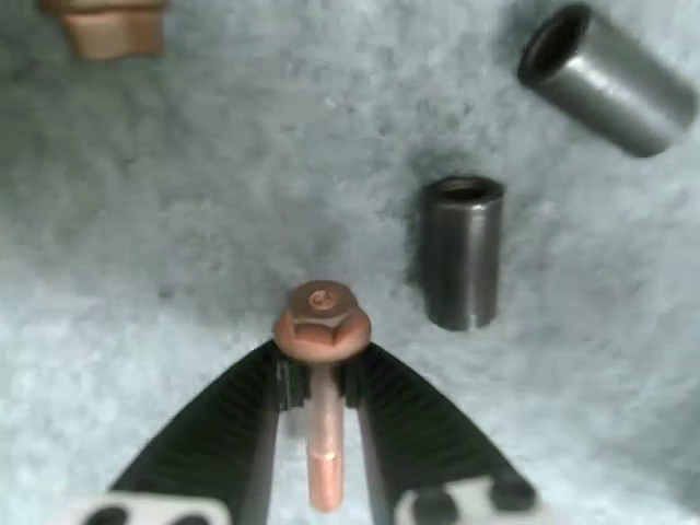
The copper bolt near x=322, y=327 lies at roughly 0.114 metres from the camera.
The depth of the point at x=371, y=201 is 0.119 metres.
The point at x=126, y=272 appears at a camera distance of 0.117 metres.
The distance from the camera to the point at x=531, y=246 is 0.133 metres.
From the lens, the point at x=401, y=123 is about 0.110 metres away.
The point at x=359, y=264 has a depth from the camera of 0.127 metres.
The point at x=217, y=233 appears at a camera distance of 0.116 metres.
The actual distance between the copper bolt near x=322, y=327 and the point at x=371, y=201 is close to 0.032 metres.
